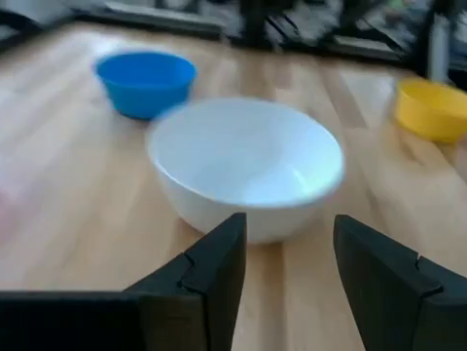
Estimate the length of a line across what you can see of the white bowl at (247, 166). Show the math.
Actual size ≈ 14.5 cm
Edges: (156, 170), (343, 170)
Size in the image = 343 − 156 = 187 px
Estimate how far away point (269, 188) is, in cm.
31.0
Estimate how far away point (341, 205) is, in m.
0.32
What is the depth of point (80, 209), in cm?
26.2
